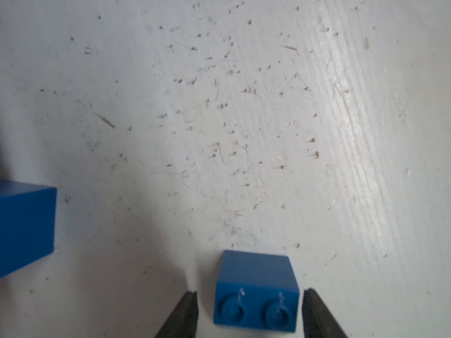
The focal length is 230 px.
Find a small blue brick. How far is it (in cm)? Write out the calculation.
Pixel: (256, 296)
Opposite edges: (216, 286), (299, 295)
Apparent span = sqrt((299 - 216)^2 + (295 - 286)^2) = 83 px
Real span: about 3.1 cm
Depth = focal length * real span / apparent span = 230 * 3.1 / 83 = 8.6 cm
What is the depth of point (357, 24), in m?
0.11
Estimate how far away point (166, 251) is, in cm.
11.6
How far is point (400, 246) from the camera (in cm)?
11.2
